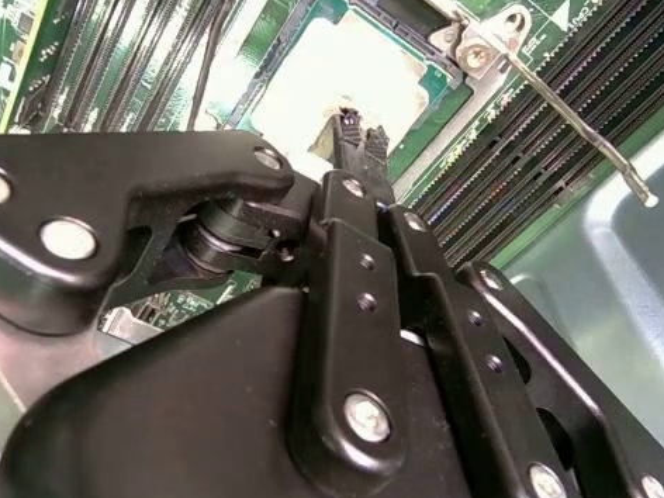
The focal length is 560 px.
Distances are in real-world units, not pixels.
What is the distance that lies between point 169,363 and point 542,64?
14.5 cm

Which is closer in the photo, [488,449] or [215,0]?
[488,449]

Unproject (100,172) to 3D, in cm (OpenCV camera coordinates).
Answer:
(-3.6, -1.2, 8.6)

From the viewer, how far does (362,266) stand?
99mm

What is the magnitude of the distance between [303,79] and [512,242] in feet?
0.318

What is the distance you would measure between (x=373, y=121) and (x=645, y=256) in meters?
0.091

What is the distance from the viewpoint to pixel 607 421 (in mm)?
104

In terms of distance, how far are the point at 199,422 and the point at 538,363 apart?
0.251 ft

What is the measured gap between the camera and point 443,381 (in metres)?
0.094

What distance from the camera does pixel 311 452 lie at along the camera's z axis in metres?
0.064

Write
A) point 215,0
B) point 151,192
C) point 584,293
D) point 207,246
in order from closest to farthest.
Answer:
point 151,192 → point 207,246 → point 215,0 → point 584,293

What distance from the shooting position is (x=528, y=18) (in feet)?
0.520

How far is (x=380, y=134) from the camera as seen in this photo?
6.48 inches

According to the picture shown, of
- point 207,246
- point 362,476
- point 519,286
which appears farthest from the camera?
point 519,286

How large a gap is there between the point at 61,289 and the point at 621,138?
0.171 metres

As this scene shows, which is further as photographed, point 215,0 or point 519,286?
point 519,286

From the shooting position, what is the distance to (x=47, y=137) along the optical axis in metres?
0.085

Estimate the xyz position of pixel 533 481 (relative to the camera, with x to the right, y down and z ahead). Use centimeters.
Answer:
(2.7, 3.1, 7.4)

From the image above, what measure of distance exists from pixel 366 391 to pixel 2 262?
1.88 inches

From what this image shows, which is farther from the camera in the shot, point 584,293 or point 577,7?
point 584,293

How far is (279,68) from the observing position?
0.532ft

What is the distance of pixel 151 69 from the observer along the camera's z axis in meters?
0.165

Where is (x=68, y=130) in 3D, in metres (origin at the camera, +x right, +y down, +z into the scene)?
(-0.084, -0.038, 0.174)
